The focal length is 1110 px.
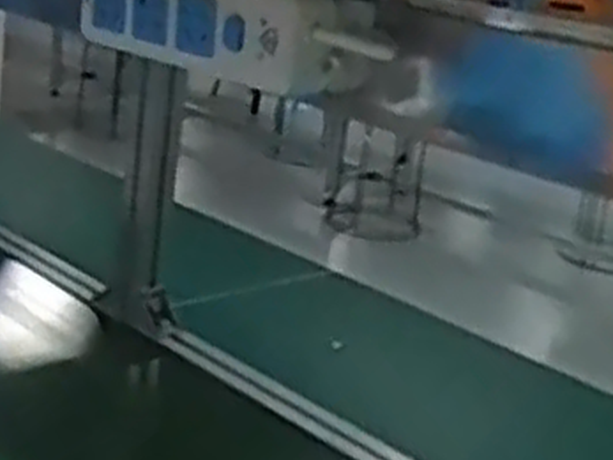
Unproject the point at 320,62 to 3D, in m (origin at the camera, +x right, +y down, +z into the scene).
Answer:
(0.007, -0.088, 0.586)

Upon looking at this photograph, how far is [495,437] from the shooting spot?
1556 millimetres

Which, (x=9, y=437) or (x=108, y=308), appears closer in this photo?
(x=108, y=308)

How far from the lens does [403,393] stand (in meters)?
1.535

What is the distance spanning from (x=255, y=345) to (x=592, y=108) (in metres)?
0.581

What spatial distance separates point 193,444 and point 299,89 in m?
0.998

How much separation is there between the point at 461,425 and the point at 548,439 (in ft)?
0.412

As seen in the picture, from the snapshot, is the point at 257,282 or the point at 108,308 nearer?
the point at 108,308

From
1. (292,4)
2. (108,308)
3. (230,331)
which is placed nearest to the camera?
(292,4)

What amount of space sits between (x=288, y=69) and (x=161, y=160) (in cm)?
61.8

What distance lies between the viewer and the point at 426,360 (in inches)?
59.63

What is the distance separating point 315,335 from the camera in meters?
1.481

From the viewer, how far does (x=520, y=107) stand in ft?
4.548

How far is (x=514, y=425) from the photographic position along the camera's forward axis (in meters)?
1.559

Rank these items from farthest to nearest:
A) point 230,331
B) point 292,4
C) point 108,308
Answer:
point 230,331
point 108,308
point 292,4

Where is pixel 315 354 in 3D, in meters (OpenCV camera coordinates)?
(0.011, 0.165, 1.493)

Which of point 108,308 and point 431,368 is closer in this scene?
point 108,308

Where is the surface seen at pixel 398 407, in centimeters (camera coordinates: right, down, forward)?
(12.4, 24.1, 154.2)

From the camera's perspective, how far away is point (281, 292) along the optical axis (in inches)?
57.04

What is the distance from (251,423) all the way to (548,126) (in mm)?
562

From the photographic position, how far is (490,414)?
1.546 meters

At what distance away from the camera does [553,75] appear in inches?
54.80

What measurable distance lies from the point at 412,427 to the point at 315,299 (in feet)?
0.781
